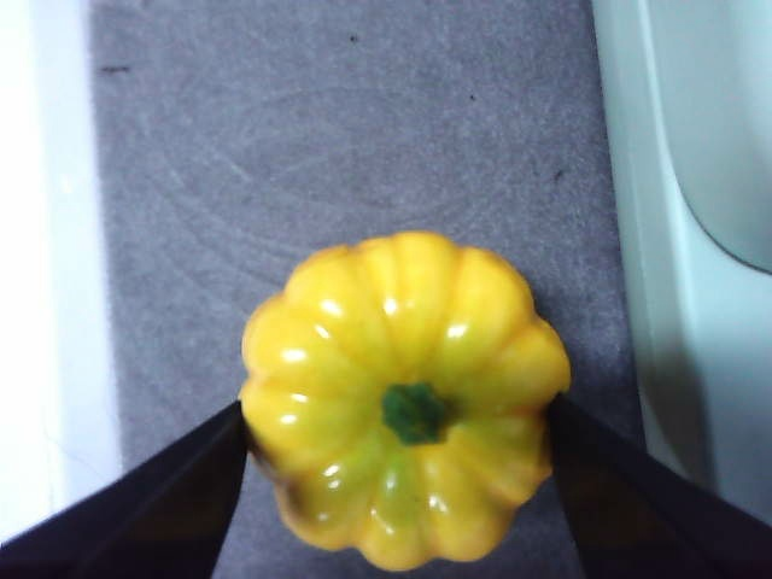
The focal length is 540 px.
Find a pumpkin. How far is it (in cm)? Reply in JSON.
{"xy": [403, 391], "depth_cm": 10.9}
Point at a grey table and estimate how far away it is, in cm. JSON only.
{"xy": [362, 144], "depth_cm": 16.3}
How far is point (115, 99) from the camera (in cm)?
16.3
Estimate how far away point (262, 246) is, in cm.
16.1
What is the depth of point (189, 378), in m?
0.159
